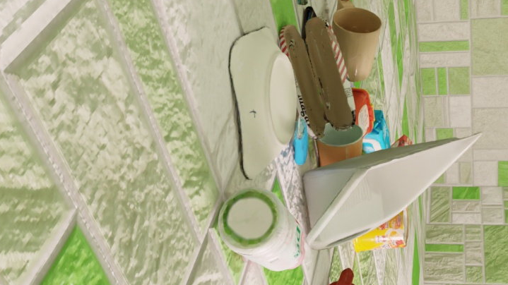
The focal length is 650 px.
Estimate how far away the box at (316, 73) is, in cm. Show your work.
Edges: (306, 8), (347, 128)
Actual span parallel to the image plane ≈ 17.4 cm
Span in the image = √((347 - 306)² + (128 - 8)²) = 127 px
Distance = focal length · actual span / span in the image = 650 · 17.4 / 127 = 89.1 cm
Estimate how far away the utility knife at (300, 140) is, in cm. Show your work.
Edges: (301, 117), (299, 165)
Actual span parallel to the image plane ≈ 6.3 cm
Span in the image = √((301 - 299)² + (165 - 117)²) = 48 px
Distance = focal length · actual span / span in the image = 650 · 6.3 / 48 = 85.3 cm
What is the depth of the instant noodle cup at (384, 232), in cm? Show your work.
Edges: (354, 250), (406, 218)
Actual span parallel to the image plane ≈ 13.3 cm
Span in the image = √((406 - 354)² + (250 - 218)²) = 61 px
Distance = focal length · actual span / span in the image = 650 · 13.3 / 61 = 141.7 cm
